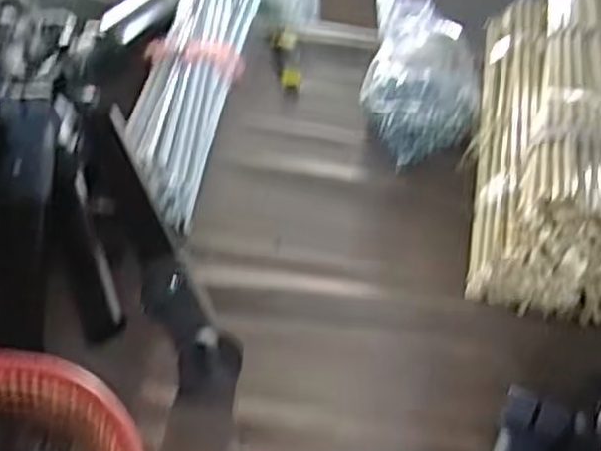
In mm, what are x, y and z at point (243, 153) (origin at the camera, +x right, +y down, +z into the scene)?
(-82, -105, 1063)

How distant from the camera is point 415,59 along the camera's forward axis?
1.147 meters

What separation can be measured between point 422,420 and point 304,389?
0.443ft

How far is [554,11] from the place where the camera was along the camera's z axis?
46.59 inches

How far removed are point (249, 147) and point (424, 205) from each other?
0.273 meters

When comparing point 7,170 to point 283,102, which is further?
point 283,102

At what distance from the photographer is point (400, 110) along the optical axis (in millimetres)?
1116

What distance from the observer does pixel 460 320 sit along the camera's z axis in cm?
85.3

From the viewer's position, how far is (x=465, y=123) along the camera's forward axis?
109.9 centimetres

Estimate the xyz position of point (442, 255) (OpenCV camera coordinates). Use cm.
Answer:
(18.7, 3.9, 93.3)

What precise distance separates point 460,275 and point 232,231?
303 mm

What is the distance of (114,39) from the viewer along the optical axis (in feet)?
3.909

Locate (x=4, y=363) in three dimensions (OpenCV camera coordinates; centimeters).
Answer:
(-27.9, 13.1, 70.5)

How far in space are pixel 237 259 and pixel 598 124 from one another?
491mm

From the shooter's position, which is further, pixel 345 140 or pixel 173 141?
pixel 345 140

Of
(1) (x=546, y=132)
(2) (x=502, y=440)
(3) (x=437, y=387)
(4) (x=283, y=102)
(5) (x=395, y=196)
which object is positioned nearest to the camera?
(2) (x=502, y=440)

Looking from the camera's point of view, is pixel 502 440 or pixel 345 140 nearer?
pixel 502 440

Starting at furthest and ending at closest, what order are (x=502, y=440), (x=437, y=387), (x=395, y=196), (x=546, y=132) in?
(x=395, y=196)
(x=546, y=132)
(x=437, y=387)
(x=502, y=440)

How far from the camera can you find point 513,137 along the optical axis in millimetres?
985

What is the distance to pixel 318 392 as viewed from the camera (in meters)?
0.812

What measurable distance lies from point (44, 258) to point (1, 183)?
0.103 meters

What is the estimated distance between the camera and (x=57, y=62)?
110.1 cm

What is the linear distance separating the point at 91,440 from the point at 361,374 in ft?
0.986
